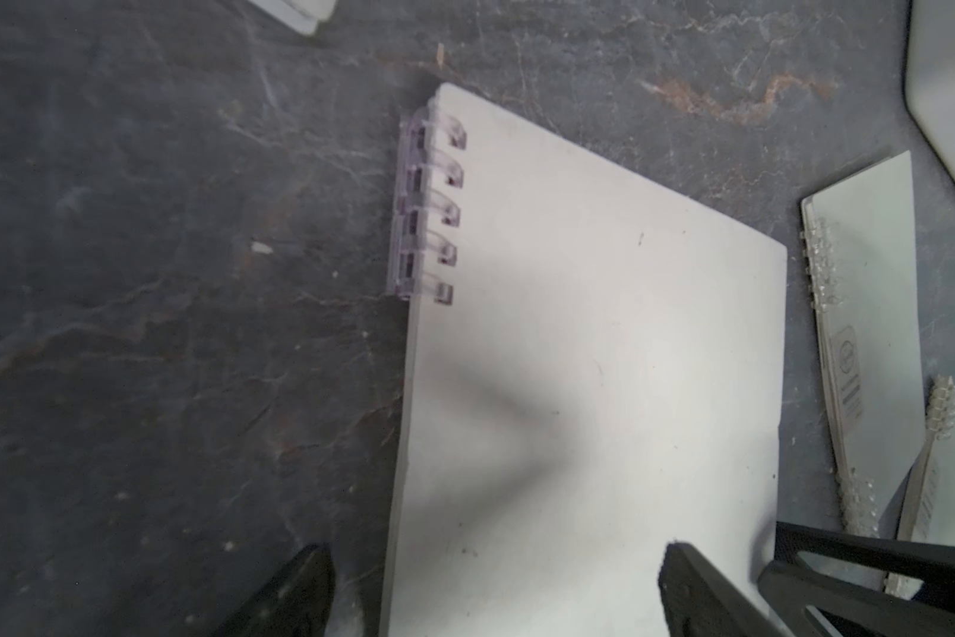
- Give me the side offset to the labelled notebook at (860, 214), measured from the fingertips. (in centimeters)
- From here, 22.7 centimeters right.
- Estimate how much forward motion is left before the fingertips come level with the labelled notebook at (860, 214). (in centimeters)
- I'd say 18.8 centimeters.
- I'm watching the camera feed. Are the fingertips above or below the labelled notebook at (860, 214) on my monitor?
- The fingertips appear below the labelled notebook at (860, 214) in the photo.
